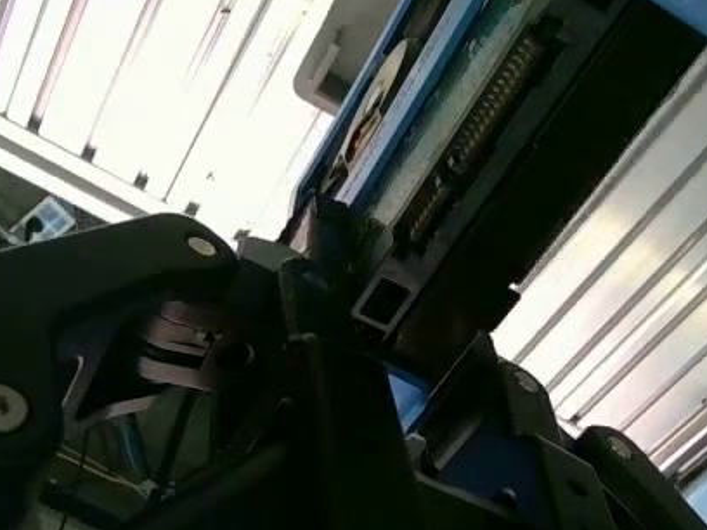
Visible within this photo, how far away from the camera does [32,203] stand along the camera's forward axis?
139.2 cm

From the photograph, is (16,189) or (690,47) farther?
(16,189)

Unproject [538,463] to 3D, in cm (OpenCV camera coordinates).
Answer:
(2.8, 3.0, 10.2)

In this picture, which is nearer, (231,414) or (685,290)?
(231,414)

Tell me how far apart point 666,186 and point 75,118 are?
409 millimetres

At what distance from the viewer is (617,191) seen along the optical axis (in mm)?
485

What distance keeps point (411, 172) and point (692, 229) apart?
43.1 cm

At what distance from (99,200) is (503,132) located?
1.426 ft

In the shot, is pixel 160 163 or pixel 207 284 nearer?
pixel 207 284

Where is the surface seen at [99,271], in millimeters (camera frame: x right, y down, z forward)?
(-36, 1, 95)

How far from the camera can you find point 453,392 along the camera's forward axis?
0.438 feet

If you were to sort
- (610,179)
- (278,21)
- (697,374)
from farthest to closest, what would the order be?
(697,374)
(610,179)
(278,21)

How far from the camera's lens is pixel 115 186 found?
489mm

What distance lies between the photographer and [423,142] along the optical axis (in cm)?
13.6

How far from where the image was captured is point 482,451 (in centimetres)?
11.9

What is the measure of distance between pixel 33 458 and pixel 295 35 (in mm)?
410

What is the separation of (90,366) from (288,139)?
391 millimetres

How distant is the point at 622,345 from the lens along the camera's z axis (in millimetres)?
544

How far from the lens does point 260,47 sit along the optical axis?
44.5cm

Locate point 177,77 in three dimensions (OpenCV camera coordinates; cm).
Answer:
(-11.5, -12.3, 45.5)

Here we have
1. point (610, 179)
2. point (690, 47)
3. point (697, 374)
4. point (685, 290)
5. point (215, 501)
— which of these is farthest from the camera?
point (697, 374)

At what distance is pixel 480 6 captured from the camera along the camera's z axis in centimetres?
14.3

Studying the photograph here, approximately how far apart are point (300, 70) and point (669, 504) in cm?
38.1
